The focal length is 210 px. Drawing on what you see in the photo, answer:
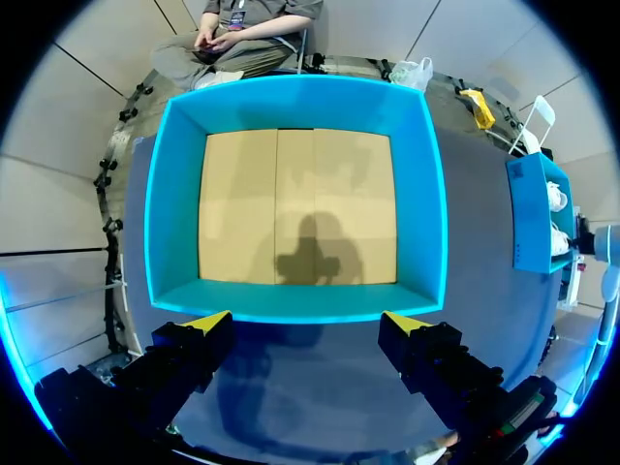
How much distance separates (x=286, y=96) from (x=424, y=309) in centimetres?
33.5

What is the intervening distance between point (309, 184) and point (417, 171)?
0.576 feet

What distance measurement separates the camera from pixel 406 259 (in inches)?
12.02

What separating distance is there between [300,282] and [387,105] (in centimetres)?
31.9

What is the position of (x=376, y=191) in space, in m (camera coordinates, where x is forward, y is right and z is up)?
(0.339, 0.119, 0.080)

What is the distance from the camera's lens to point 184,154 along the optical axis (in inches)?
10.71

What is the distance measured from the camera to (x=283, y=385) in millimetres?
340

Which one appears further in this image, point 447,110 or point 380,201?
point 447,110

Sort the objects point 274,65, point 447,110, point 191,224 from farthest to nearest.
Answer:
point 447,110, point 274,65, point 191,224

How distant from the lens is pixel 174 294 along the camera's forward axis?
234 mm

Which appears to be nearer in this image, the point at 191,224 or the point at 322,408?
the point at 191,224

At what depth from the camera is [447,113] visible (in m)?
1.148

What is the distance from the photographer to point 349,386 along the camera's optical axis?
34.2cm

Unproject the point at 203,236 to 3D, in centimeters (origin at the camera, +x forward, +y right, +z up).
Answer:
(33.6, -18.7, 0.1)

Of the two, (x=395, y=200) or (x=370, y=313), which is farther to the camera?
(x=395, y=200)

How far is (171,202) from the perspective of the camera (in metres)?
0.254

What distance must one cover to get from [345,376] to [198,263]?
1.191ft

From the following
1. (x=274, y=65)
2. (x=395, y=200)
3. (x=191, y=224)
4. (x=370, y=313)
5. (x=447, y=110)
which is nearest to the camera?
(x=370, y=313)

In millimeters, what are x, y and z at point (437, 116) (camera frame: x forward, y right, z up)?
(1145, 998, 930)

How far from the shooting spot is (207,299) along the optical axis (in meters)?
0.235

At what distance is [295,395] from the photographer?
34.1 centimetres

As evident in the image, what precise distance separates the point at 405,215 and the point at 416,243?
55 mm

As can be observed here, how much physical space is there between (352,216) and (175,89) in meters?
1.866
